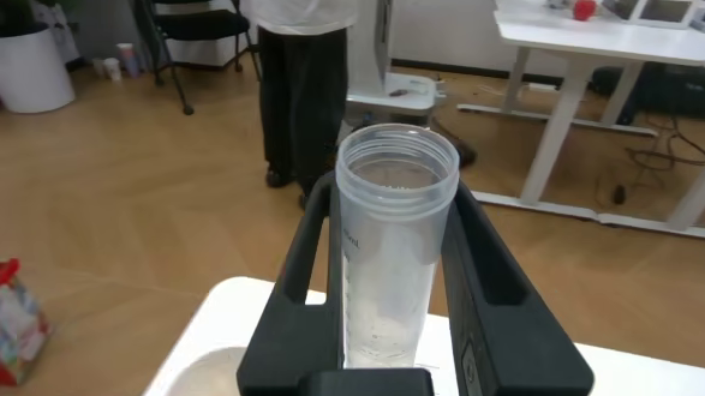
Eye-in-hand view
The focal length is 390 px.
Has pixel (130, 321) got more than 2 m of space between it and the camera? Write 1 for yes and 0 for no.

0

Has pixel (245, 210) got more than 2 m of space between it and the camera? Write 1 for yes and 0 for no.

0

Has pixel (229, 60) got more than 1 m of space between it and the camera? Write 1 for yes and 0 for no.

1

